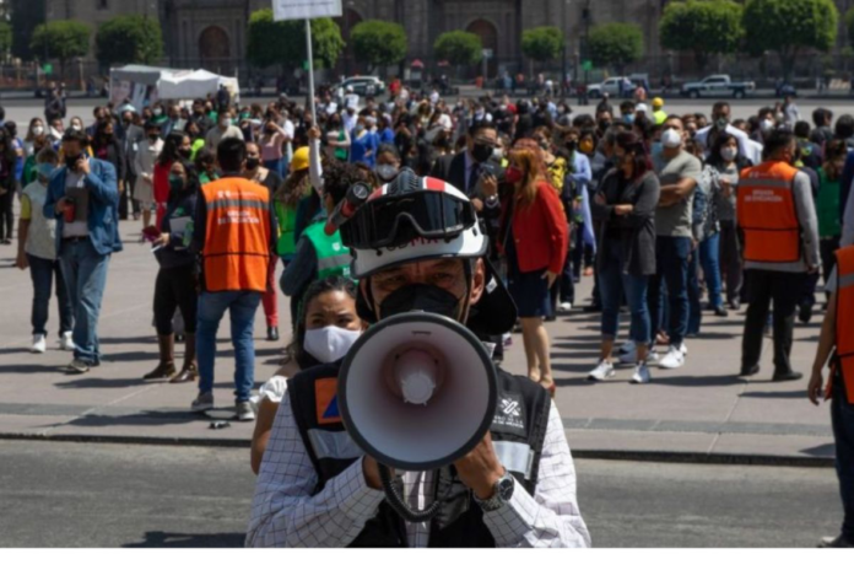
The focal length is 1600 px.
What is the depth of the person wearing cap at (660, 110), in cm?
2120.3
